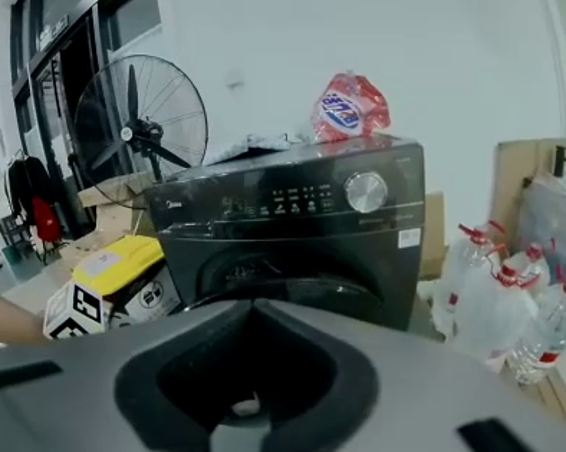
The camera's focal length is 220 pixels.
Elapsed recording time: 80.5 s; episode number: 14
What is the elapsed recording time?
80.5 s
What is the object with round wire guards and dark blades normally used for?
Circulating air
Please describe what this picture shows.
A dark front-loading washing machine stands against a pale wall with a red package on top, a large fan to its left and clear plastic bottles to its right, viewed from above a gripper.
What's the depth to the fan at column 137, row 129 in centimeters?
84.2 cm
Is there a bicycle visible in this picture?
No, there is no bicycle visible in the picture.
